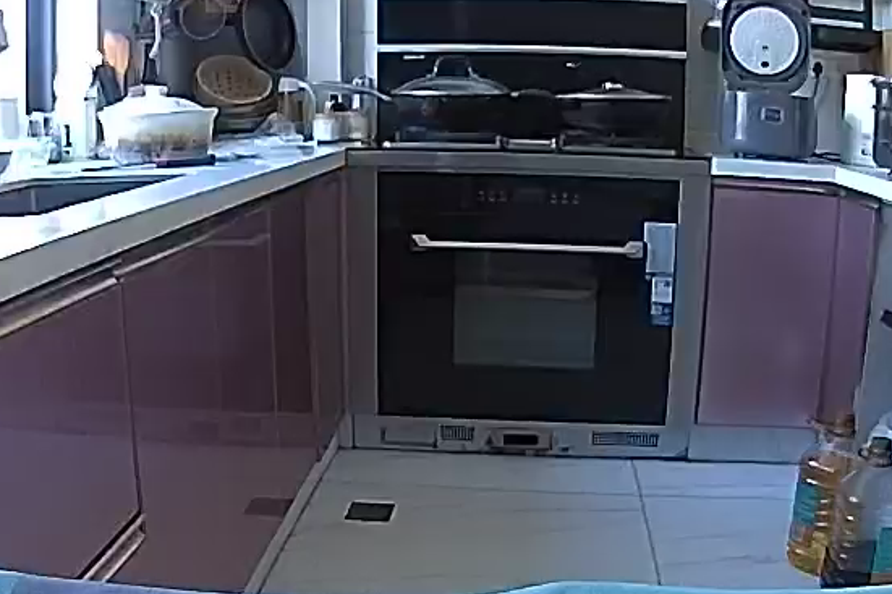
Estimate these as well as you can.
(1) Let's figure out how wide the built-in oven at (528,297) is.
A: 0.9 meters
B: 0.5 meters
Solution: A
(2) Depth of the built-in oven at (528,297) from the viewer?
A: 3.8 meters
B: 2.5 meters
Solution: B
